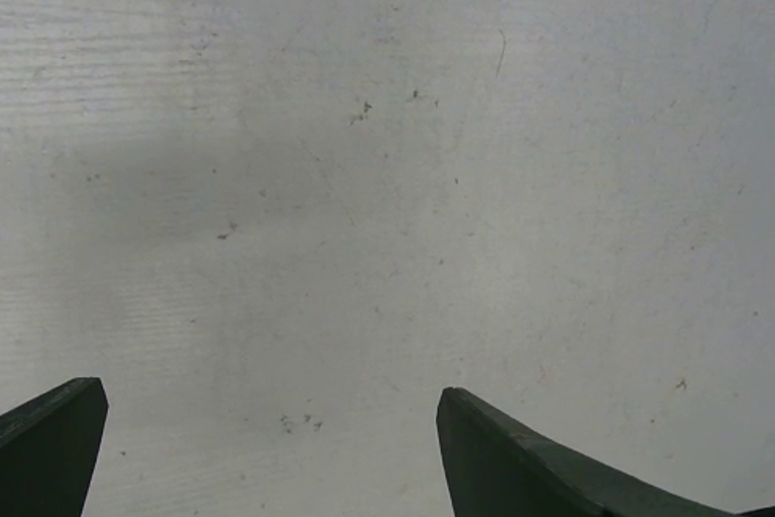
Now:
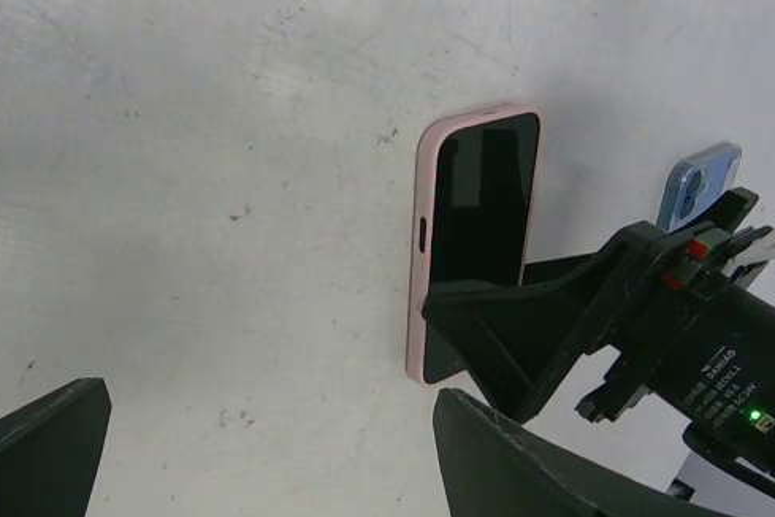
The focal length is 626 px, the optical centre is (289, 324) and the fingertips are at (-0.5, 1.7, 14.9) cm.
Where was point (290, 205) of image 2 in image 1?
[277, 210]
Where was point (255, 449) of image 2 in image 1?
[336, 451]
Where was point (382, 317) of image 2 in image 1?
[436, 294]
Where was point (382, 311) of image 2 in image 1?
[433, 287]
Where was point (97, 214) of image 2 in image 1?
[94, 267]
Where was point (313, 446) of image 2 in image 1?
[404, 440]
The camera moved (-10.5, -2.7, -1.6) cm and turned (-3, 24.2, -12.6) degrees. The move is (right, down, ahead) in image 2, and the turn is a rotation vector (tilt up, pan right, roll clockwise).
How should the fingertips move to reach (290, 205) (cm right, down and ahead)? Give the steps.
Match in image 1: (277, 210)
Lens distortion: small
With the camera's turn undone = (277, 210) rotated by (3, -24.2, 12.6) degrees = (27, 132)
Disparity in x = 27 − 290 = -263 px
Pixels from centre = 27 − 289 = -262 px
Depth = (focal length × move right − pixels from centre × move ahead) / disparity = (626 × (-10.5) − (-262) × (-1.6)) / (-263) = (-6573 − 419.2) / (-263) = -6992.2 / (-263) = 26.6 cm
Right of the camera = (x − centre x) × depth / focal length = (290 − 289) × 26.6 / 626 = 0.0 cm
Down from the camera = (y − centre y) × depth / focal length = (205 − 324) × 26.6 / 626 = -5.1 cm
From the fingertips = (right, down, depth) − fingertips = (0.0, -5.1, 26.6) − (-0.5, 1.7, 14.9) = (0.5, -6.8, 11.7) cm
Would closing now pinch that exact spot? no
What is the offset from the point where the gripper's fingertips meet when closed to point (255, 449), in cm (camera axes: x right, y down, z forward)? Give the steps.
Match in image 1: (336, 451)
Lens distortion: small
With the camera's turn undone = (336, 451) rotated by (3, -24.2, 12.6) degrees = (37, 402)
Disparity in x = 37 − 255 = -218 px
Pixels from centre = 37 − 289 = -252 px
Depth = (focal length × move right − pixels from centre × move ahead) / disparity = (626 × (-10.5) − (-252) × (-1.6)) / (-218) = (-6573 − 403.2) / (-218) = -6976.2 / (-218) = 32.0 cm
Right of the camera = (x − centre x) × depth / focal length = (255 − 289) × 32.0 / 626 = -1.7 cm
Down from the camera = (y − centre y) × depth / focal length = (449 − 324) × 32.0 / 626 = 6.4 cm
From the fingertips = (right, down, depth) − fingertips = (-1.7, 6.4, 32.0) − (-0.5, 1.7, 14.9) = (-1.2, 4.7, 17.1) cm
Would closing now pinch that exact spot? no
